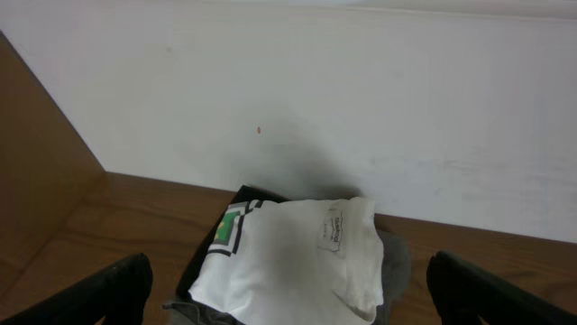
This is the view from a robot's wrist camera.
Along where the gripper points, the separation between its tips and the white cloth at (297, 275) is 181 millimeters.
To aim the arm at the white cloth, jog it 8 millimeters to the right and 200 millimeters down.
